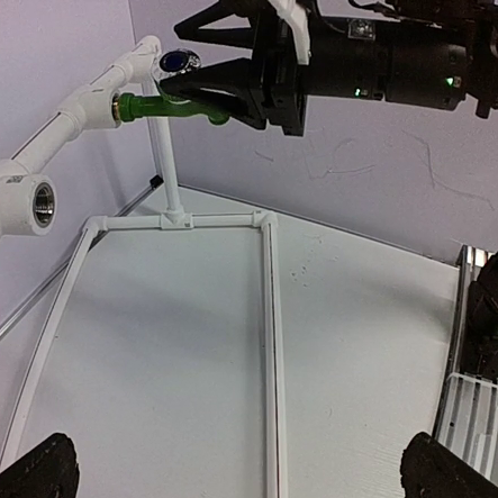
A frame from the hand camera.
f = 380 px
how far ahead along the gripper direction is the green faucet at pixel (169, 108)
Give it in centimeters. 26.7 centimeters
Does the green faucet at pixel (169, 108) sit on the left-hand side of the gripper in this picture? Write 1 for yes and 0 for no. 1
